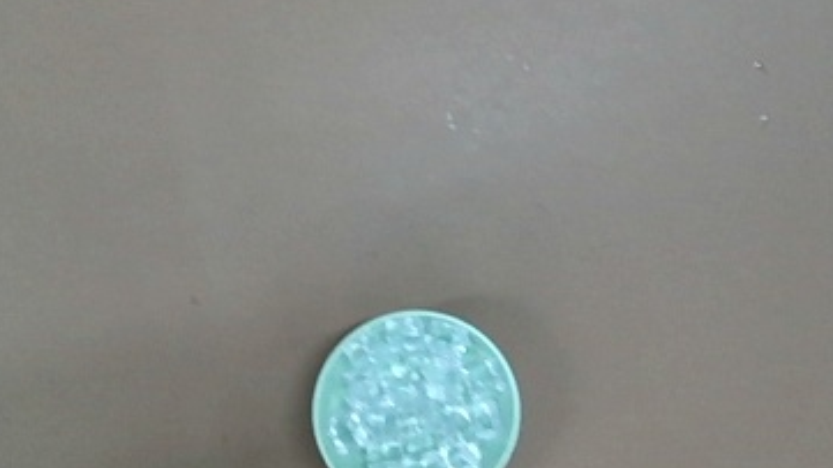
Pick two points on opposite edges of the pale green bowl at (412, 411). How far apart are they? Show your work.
Real size ≈ 13.5 cm
Opposite edges: (316, 400), (519, 425)
Size in the image = √((519 - 316)² + (425 - 400)²) = 205 px
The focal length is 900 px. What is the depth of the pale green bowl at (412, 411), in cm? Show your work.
Distance from the camera = focal length · real size / size in the image = 900 · 13.5 / 205 = 59.3 cm
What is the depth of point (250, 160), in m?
0.619
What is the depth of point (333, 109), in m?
0.621
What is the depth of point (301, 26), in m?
0.617
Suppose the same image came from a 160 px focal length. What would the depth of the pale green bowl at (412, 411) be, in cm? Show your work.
Distance from the camera = focal length · real size / size in the image = 160 · 13.5 / 205 = 10.5 cm
